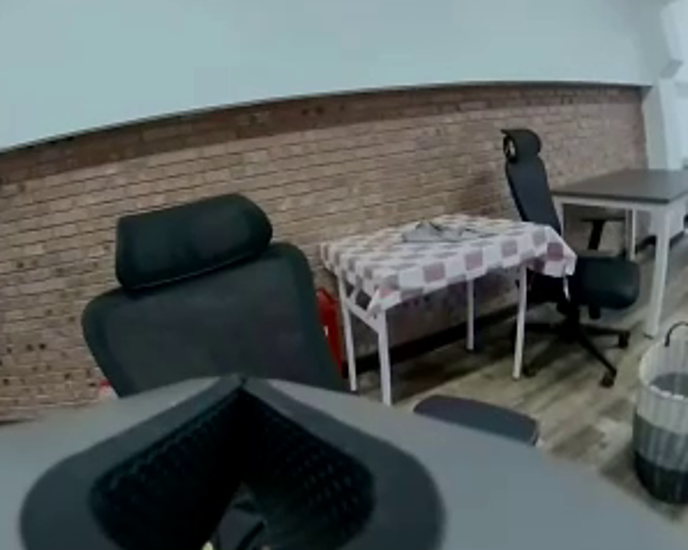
The photo places the surface at (338, 350) at a depth of 1.66 m.
From the viewpoint of this photo, the surface at (225, 162) is 1.38 m away.
Of the surface at (460, 287) and the surface at (287, 216), the one farther from the camera is the surface at (460, 287).
The distance from the camera to the surface at (211, 146) comes out to 1.33 m.
Seen from the camera, the surface at (84, 290) lies at a depth of 1.26 m.
